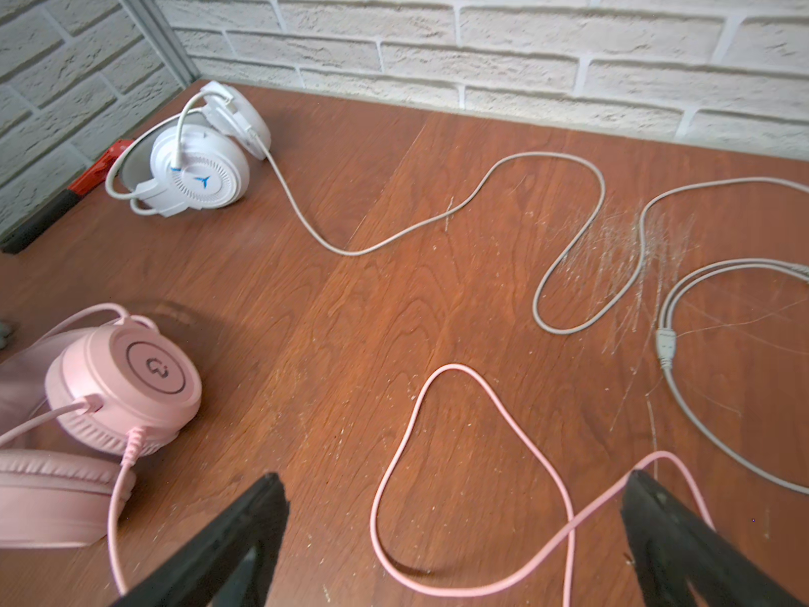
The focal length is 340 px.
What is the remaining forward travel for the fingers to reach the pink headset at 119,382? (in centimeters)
Still 13.2cm.
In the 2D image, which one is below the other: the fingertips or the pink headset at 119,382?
In the 2D image, the fingertips are below the pink headset at 119,382.
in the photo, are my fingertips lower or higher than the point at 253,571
In the photo, the fingertips appear higher than the point at 253,571.
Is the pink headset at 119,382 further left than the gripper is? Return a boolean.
true
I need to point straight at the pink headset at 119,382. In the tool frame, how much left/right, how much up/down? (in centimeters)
It's 23.4cm to the left and 7.4cm down.
